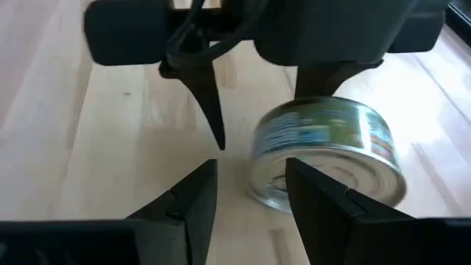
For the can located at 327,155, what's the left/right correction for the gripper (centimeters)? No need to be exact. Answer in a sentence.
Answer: The lateral move that lines the hand up with the can located at 327,155 is 3 cm to the right.
